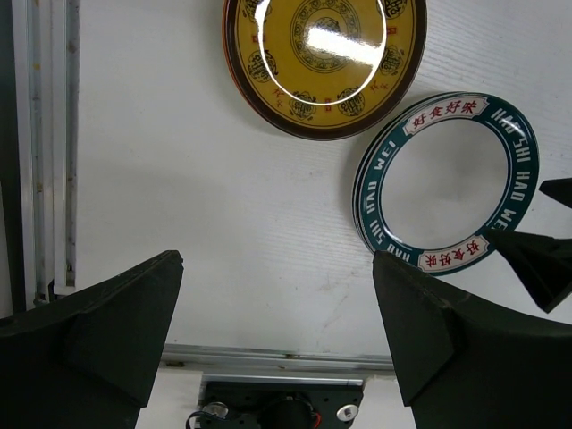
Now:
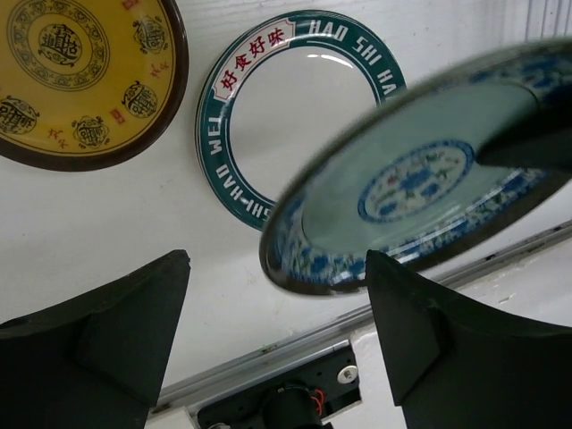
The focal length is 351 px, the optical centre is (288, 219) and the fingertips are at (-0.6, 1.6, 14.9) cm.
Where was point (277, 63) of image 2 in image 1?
[455, 126]
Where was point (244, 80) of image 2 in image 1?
[427, 126]
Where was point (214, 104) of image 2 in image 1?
[399, 132]
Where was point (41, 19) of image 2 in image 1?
[325, 10]
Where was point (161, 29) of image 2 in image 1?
[399, 60]
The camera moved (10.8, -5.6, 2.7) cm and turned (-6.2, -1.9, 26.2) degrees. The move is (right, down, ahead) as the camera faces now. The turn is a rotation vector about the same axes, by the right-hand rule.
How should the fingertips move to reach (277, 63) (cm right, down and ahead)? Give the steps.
Same point in image 1: (455, 126)
Lens distortion: small
Without the rotation = (455, 126) rotated by (6.2, 1.9, -26.2) degrees = (406, 11)
Shift in x = 406 - 277 = 129 px
Pixels from centre = 406 - 288 = 118 px
Depth = (focal length × move right - pixels from centre × move ahead) / shift = (351 × 10.8 - 118 × 2.7) / 129 = (3790.8 - 318.6) / 129 = 3472.2 / 129 = 26.9 cm
Right of the camera = (x - centre x) × depth / focal length = (277 - 288) × 26.9 / 351 = -0.8 cm
Down from the camera = (y - centre y) × depth / focal length = (63 - 219) × 26.9 / 351 = -12.0 cm
Offset = (right, down, depth) - fingertips = (-0.8, -12.0, 26.9) - (-0.6, 1.6, 14.9) = (-0.2, -13.6, 12.0) cm
Between the fingers? no
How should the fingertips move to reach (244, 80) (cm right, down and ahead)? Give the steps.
Same point in image 1: (427, 126)
Lens distortion: small
Without the rotation = (427, 126) rotated by (6.2, 1.9, -26.2) degrees = (379, 25)
Shift in x = 379 - 244 = 135 px
Pixels from centre = 379 - 288 = 91 px
Depth = (focal length × move right - pixels from centre × move ahead) / shift = (351 × 10.8 - 91 × 2.7) / 135 = (3790.8 - 245.7) / 135 = 3545.1 / 135 = 26.3 cm
Right of the camera = (x - centre x) × depth / focal length = (244 - 288) × 26.3 / 351 = -3.3 cm
Down from the camera = (y - centre y) × depth / focal length = (80 - 219) × 26.3 / 351 = -10.4 cm
Offset = (right, down, depth) - fingertips = (-3.3, -10.4, 26.3) - (-0.6, 1.6, 14.9) = (-2.7, -12.0, 11.4) cm
Between the fingers? no
